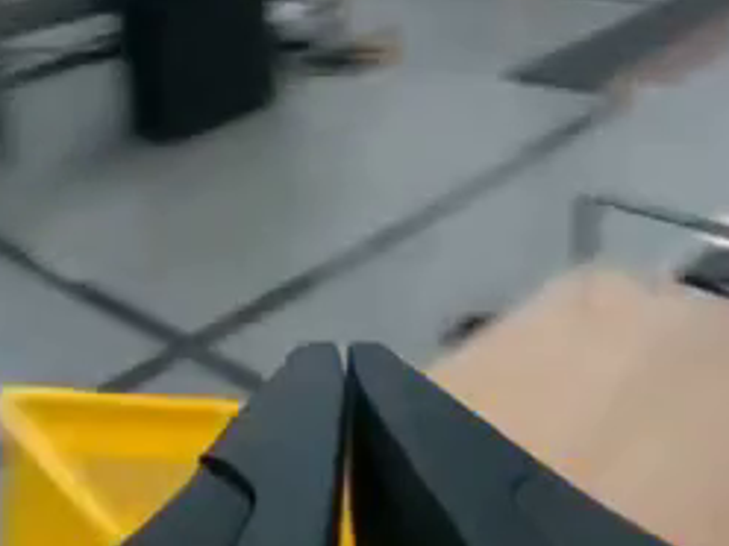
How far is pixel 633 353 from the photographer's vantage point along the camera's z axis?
15.98 inches

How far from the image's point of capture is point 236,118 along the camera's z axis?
3.691m

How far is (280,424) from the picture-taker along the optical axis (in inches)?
3.19

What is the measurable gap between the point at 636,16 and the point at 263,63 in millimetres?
2054

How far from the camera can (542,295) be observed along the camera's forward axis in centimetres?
45.2

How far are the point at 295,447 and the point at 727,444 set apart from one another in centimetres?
31.0

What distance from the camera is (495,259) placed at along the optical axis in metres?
2.642

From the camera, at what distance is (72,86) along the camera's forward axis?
13.647 ft

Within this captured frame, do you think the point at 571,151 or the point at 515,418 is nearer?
the point at 515,418

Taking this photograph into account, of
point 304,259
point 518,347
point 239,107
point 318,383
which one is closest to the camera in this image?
point 318,383

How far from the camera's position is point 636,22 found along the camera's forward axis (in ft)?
15.246

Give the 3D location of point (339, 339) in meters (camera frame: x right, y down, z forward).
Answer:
(-0.065, 0.156, 2.304)

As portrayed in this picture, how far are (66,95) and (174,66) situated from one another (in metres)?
0.916

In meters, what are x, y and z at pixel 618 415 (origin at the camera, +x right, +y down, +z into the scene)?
(0.094, 0.053, 0.369)

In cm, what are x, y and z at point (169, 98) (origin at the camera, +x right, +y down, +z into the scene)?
(-71.5, -63.9, 339.7)

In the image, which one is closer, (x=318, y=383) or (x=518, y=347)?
(x=318, y=383)

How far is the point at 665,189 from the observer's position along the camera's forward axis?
118.35 inches

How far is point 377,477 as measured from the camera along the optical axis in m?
0.083

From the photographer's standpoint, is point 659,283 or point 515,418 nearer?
point 515,418

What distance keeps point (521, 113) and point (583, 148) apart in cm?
40.1

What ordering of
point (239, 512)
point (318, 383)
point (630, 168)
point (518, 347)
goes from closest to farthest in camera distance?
point (239, 512) → point (318, 383) → point (518, 347) → point (630, 168)

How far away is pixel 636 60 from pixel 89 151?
7.670ft

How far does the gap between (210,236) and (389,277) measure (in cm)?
59.2
